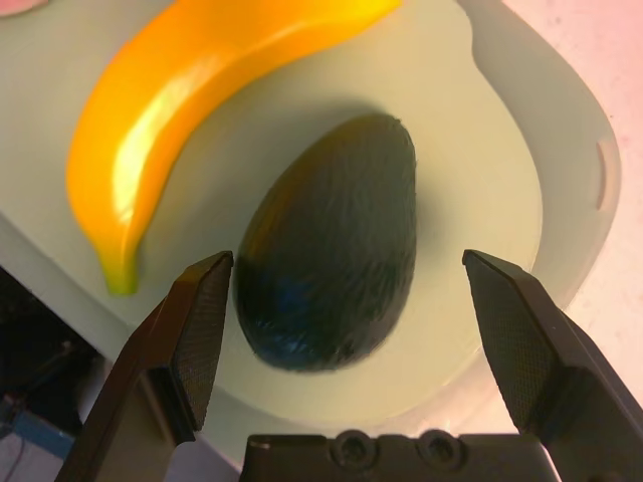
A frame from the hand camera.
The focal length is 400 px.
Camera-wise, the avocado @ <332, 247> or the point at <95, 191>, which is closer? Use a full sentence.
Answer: Between the avocado @ <332, 247> and the point at <95, 191>, the one closer to the camera is the avocado @ <332, 247>.
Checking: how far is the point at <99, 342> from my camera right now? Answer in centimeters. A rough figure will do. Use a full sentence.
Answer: The point at <99, 342> has a depth from the camera of 18 centimeters.
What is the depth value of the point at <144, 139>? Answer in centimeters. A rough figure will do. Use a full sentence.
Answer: The point at <144, 139> lies at roughly 15 centimeters from the camera.
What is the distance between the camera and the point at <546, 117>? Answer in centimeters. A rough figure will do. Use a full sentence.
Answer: Relative to the camera, the point at <546, 117> sits at a depth of 17 centimeters.
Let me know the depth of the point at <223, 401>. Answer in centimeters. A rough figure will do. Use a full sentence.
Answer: The distance between the lens and the point at <223, 401> is 17 centimeters.
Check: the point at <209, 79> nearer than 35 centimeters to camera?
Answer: Yes.
